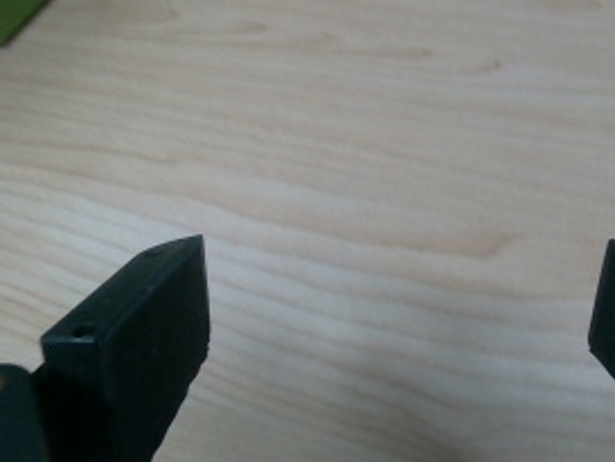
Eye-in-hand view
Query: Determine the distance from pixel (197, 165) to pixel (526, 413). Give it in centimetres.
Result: 15.0 centimetres
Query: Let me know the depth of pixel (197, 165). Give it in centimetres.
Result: 20.3 centimetres
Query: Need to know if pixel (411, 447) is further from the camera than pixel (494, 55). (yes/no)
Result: no
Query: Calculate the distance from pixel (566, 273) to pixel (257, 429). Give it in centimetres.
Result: 11.4 centimetres
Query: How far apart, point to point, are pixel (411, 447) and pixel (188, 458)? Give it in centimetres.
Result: 6.4 centimetres
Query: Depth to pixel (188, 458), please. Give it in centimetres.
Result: 14.1 centimetres
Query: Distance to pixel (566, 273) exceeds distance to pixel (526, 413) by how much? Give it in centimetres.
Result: 2.4 centimetres
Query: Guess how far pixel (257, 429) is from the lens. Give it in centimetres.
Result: 14.3 centimetres
